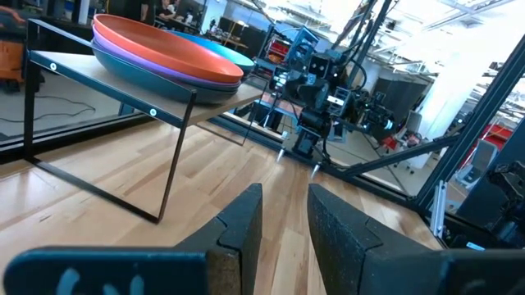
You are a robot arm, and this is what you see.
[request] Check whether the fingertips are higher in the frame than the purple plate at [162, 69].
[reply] no
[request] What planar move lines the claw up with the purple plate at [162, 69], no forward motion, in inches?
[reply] left 5.4 inches and up 1.5 inches
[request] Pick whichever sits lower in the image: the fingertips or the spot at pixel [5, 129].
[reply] the fingertips
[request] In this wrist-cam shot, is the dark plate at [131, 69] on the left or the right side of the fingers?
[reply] left
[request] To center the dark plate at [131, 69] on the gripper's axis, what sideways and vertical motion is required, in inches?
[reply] left 6.8 inches and up 1.5 inches
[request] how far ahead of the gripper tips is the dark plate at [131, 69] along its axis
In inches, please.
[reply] 9.3 inches
